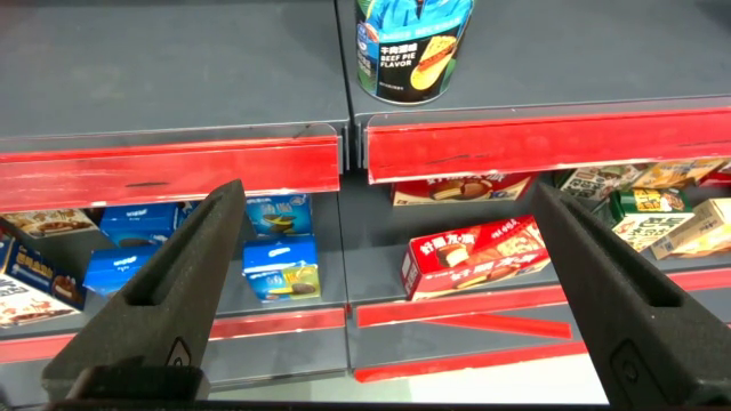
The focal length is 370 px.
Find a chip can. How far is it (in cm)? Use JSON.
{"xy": [409, 32], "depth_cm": 20.7}
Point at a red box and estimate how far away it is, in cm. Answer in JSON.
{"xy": [463, 258], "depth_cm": 52.1}
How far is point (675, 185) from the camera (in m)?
0.68
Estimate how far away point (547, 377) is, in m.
1.01
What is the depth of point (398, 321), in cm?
63.2
